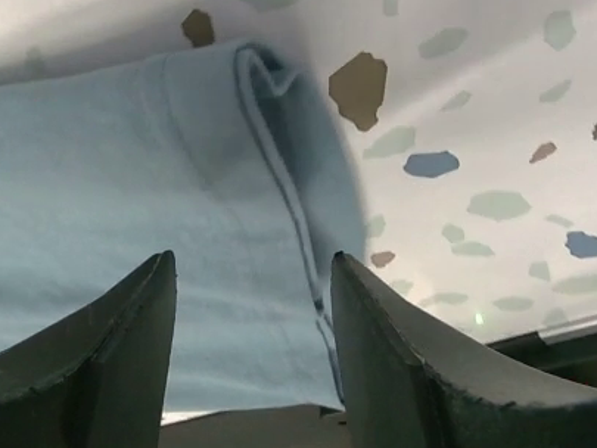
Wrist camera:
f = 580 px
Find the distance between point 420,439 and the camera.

roughly 7.1 cm

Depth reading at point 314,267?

roughly 19.3 cm

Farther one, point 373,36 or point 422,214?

point 422,214

